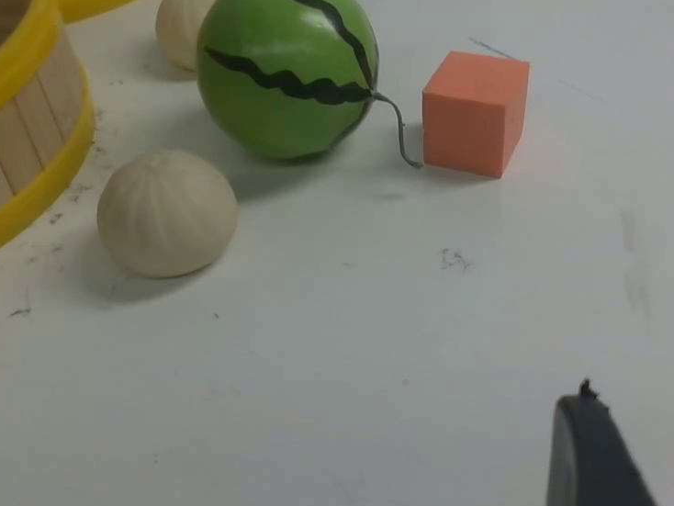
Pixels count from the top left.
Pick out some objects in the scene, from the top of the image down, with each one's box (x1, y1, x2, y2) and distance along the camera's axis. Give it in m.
orange cube: [422, 51, 530, 178]; 0.323 m
beige round bun: [97, 151, 238, 277]; 0.291 m

